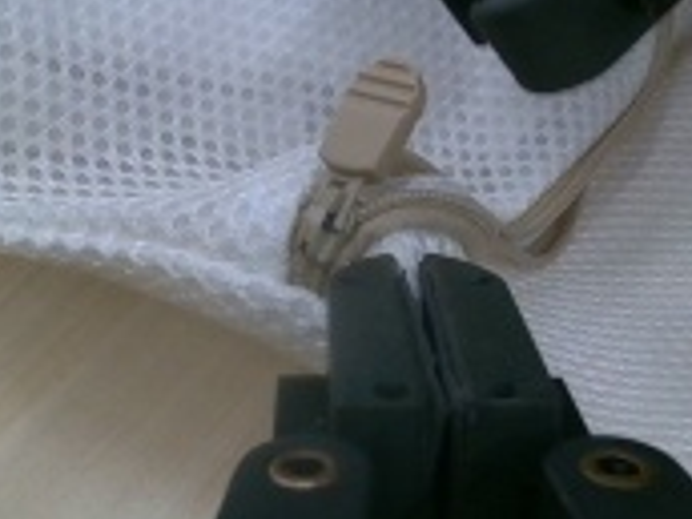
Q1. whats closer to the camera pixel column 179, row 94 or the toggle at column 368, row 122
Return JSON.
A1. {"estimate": "toggle at column 368, row 122"}

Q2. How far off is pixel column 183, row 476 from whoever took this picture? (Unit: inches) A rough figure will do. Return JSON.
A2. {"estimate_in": 6}

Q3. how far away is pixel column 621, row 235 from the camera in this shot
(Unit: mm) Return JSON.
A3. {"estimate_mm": 198}

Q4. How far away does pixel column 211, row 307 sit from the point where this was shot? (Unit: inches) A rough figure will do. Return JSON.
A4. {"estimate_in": 6}

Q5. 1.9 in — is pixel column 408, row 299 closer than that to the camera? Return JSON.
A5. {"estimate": false}

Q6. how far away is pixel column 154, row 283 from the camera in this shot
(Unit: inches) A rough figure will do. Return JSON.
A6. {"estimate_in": 6}

